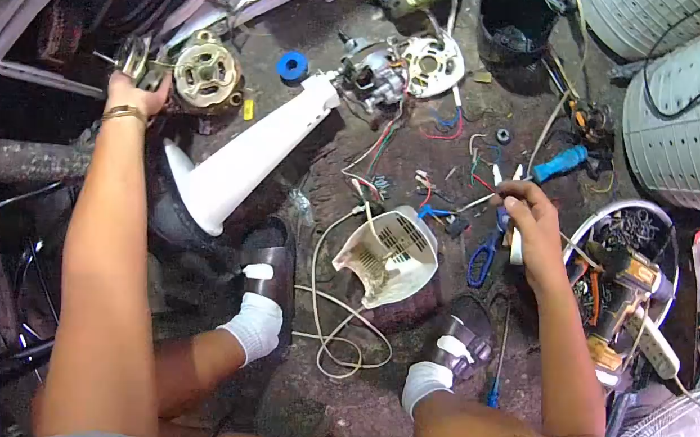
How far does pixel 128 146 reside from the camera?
1.018 ft

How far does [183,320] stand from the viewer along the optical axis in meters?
0.492

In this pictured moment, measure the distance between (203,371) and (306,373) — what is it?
12.48 inches

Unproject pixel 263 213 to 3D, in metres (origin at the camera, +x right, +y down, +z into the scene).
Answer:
(-0.153, -0.008, 0.610)

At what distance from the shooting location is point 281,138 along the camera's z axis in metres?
0.495

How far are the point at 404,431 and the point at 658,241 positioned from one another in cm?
62.0

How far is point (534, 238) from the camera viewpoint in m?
0.342

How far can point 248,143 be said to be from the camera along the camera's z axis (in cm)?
48.9

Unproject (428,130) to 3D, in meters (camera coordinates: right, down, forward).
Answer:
(0.132, -0.146, 0.559)

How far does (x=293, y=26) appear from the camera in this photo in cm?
58.3

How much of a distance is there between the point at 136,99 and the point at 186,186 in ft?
0.476

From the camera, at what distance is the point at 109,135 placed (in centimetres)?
29.4

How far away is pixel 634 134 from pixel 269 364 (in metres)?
0.799

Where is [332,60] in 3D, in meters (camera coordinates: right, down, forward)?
(-0.031, -0.282, 0.578)

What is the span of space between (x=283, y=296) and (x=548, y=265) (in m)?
0.426

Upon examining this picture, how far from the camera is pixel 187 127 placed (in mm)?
618

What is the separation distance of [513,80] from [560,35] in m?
0.151

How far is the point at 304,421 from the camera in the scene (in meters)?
0.648

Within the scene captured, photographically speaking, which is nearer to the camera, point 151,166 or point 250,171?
point 151,166
